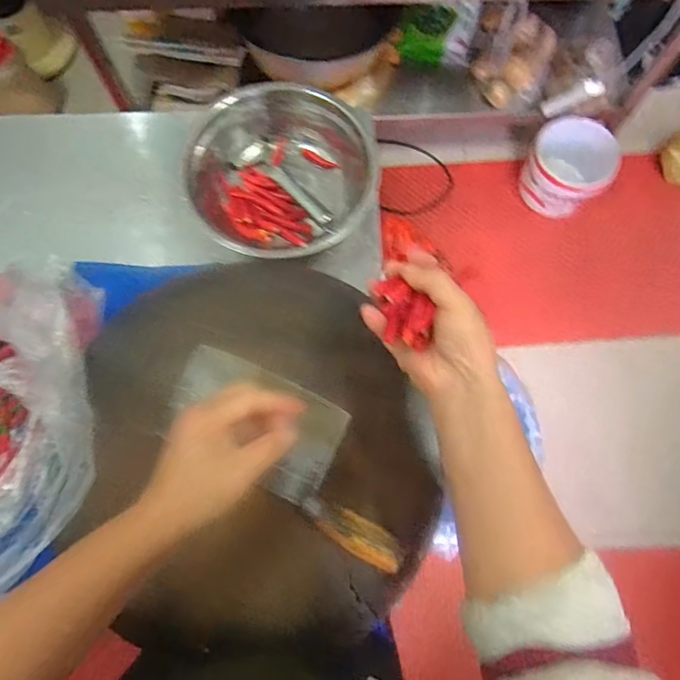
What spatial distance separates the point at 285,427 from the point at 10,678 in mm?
207

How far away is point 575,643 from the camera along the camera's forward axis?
0.28 metres

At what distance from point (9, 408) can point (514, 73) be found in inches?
56.95

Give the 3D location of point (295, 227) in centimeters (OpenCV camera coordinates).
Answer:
(-5.3, -13.5, 58.0)

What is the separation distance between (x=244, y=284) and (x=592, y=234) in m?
1.38

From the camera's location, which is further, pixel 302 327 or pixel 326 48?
pixel 326 48

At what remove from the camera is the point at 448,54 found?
140.3 centimetres

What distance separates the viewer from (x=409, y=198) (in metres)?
1.43

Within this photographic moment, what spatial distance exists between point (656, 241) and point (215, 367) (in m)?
1.49

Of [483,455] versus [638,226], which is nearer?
[483,455]

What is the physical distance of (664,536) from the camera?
47.49 inches

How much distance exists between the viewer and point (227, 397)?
349 mm

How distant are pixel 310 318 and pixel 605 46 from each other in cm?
125.4

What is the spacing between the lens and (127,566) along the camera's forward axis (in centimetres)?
30.0

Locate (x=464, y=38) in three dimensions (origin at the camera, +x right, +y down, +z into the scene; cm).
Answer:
(34.8, -84.3, 135.3)

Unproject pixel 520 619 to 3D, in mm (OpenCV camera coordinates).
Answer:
(110, 170, 293)

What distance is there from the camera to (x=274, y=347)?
0.51m

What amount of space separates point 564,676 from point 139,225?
63.3cm

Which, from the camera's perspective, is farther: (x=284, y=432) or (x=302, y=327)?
(x=302, y=327)

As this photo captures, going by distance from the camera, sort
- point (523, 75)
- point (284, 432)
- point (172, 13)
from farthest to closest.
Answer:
point (523, 75)
point (172, 13)
point (284, 432)

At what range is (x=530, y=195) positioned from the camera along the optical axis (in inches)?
56.83

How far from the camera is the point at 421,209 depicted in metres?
1.45

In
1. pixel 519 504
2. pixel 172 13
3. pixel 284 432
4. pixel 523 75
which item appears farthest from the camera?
pixel 523 75
